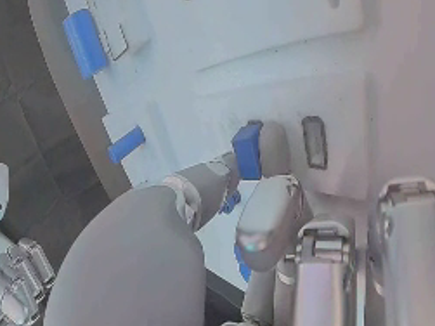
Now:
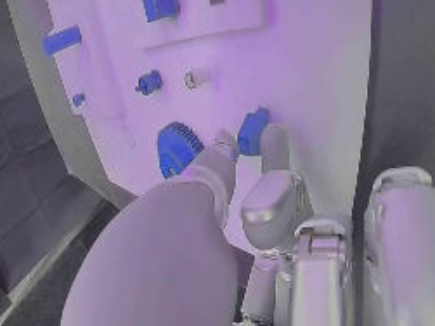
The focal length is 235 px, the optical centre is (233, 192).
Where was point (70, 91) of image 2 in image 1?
[131, 174]
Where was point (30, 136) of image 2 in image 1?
[78, 181]
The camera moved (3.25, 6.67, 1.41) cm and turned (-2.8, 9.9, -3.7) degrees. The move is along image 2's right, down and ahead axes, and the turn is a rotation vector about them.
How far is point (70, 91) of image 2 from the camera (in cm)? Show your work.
Same point in image 1: (131, 174)
Lens distortion: too large to triangulate
Estimated depth ≈ 27.3 cm
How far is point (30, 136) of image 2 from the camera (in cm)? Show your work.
Same point in image 1: (78, 181)
Lens distortion: too large to triangulate
Estimated depth ≈ 85.2 cm
